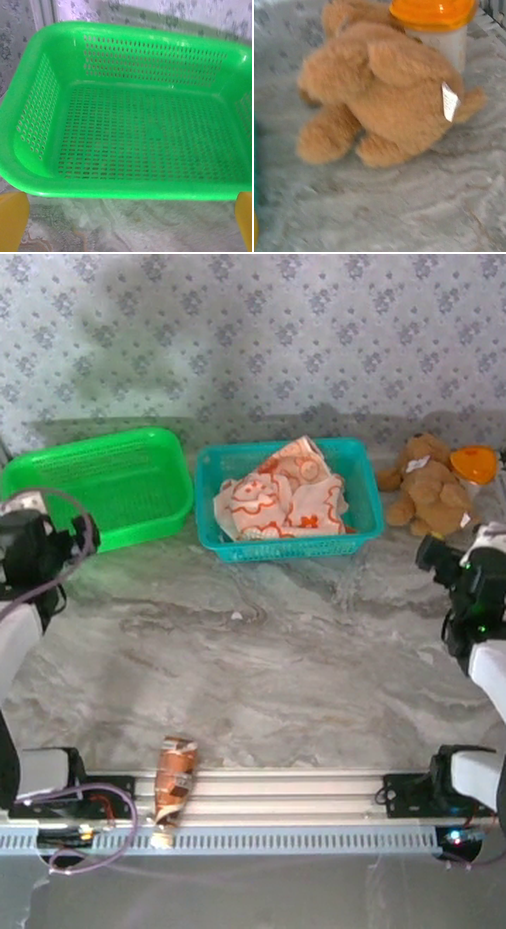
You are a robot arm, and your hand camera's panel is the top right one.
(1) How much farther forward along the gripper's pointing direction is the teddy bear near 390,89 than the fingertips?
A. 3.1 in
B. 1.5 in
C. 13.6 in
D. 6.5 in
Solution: D
